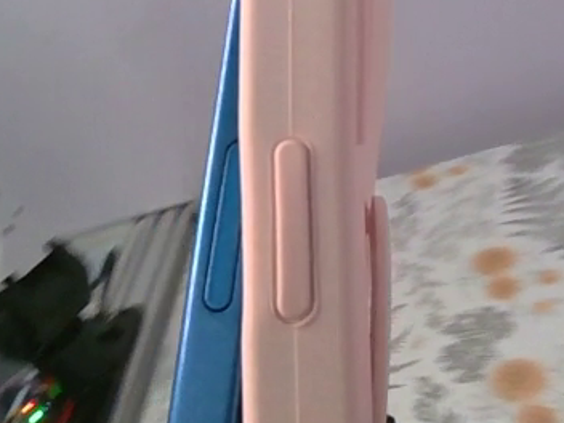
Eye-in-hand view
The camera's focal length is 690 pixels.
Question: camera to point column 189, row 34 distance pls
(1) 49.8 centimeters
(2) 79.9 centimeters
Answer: 2

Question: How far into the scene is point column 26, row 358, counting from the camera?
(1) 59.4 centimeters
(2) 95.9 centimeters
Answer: 1

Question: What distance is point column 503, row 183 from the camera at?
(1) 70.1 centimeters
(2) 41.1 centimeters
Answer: 1

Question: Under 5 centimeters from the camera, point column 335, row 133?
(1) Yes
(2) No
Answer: 2

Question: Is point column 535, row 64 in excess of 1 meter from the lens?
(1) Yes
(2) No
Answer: 2

